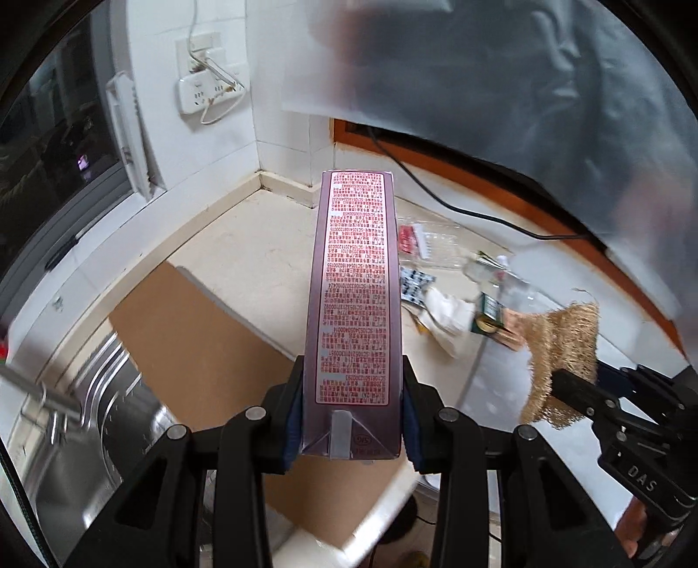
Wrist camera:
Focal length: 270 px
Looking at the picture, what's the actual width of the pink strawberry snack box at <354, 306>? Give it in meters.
0.034 meters
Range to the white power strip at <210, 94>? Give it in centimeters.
29.9 centimeters
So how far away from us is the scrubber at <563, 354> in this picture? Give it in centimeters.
12.3 centimeters
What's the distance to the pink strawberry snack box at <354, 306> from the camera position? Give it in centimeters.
10.0 centimeters
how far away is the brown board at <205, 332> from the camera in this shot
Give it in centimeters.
34.0 centimeters
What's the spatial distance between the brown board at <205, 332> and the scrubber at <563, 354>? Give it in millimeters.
398 millimeters
